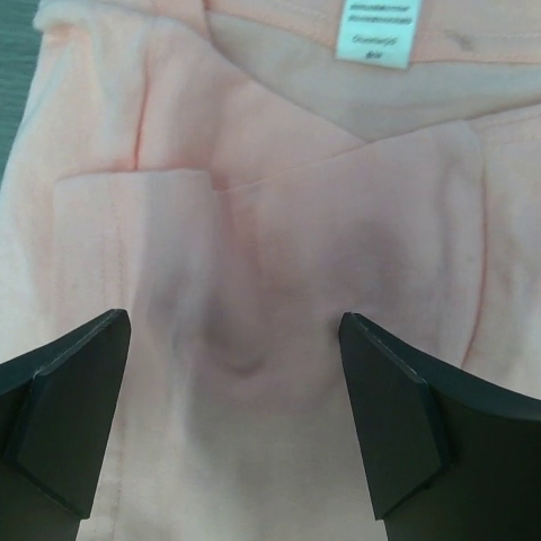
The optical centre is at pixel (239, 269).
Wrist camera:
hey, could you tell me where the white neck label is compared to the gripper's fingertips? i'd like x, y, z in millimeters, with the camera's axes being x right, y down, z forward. (50, -103, 4)
